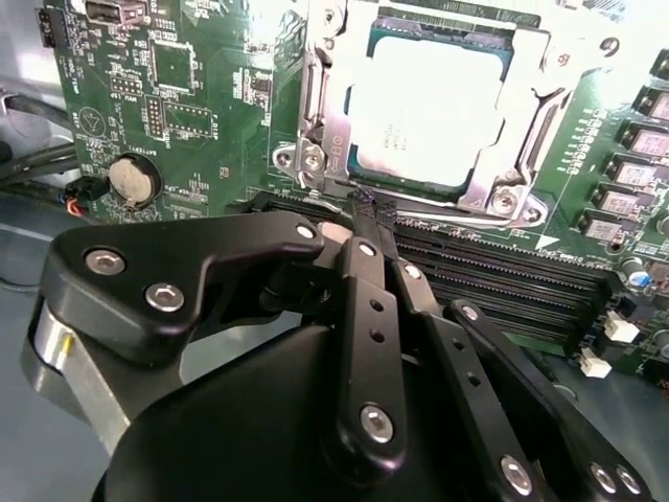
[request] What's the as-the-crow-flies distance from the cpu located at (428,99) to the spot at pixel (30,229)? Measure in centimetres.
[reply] ~20.1 centimetres
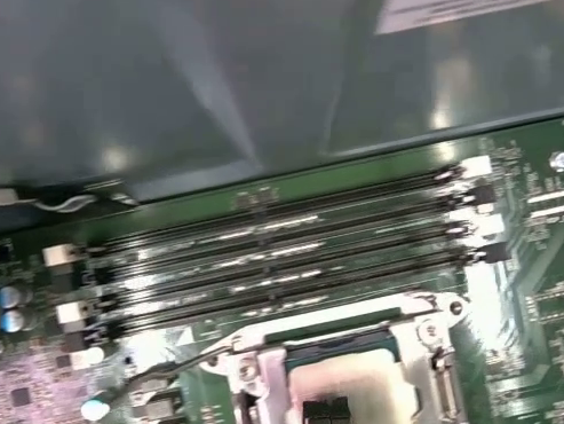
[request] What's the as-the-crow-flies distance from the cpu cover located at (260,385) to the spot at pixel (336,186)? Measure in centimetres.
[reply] ~8.0 centimetres
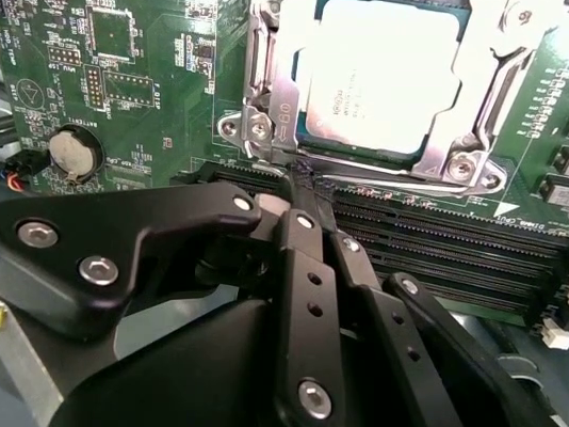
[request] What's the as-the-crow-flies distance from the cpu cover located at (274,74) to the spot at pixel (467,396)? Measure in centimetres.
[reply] ~10.5 centimetres
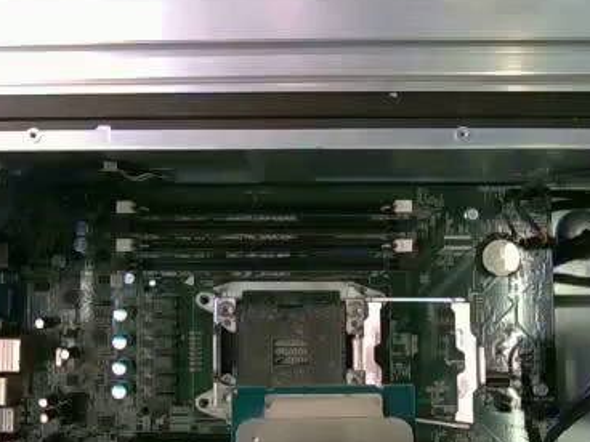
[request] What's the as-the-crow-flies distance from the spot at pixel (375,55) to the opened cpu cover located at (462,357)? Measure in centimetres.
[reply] ~17.9 centimetres
